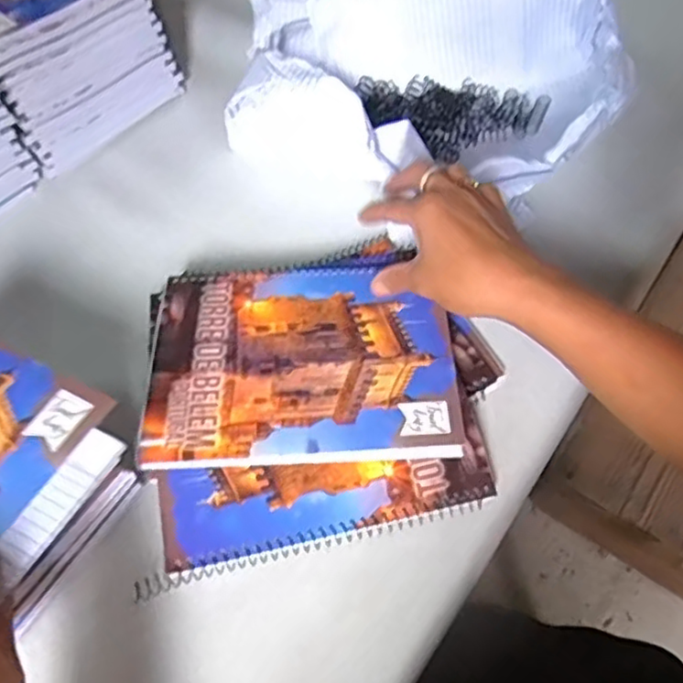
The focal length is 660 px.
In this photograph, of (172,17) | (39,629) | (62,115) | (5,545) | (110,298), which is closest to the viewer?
(5,545)

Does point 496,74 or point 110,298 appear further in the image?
point 496,74

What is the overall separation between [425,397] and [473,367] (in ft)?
0.17

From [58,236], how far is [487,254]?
35.8cm

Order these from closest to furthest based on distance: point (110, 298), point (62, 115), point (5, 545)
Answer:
1. point (5, 545)
2. point (110, 298)
3. point (62, 115)

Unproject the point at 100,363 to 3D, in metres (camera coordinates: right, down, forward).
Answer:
(-0.171, 0.016, 0.479)

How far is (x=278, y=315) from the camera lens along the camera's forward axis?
45.7cm

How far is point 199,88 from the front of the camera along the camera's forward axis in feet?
2.11

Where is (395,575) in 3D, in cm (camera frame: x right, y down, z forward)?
(3.1, 13.5, 38.4)

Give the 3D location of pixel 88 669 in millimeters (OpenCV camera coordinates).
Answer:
(-135, 176, 365)

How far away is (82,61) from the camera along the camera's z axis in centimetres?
55.9

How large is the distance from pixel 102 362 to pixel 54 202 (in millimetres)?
177

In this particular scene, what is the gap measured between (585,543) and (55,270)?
39.39 inches

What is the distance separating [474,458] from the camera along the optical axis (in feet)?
1.33

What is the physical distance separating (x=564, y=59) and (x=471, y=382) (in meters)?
0.35

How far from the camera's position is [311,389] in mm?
422

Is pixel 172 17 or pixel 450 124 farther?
pixel 172 17

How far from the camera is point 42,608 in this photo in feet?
1.26

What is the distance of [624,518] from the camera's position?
1.03m

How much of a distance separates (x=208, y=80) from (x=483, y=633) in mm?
553

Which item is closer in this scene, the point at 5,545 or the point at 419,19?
the point at 5,545

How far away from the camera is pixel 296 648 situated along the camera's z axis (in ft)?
1.20

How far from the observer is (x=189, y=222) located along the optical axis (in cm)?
55.4
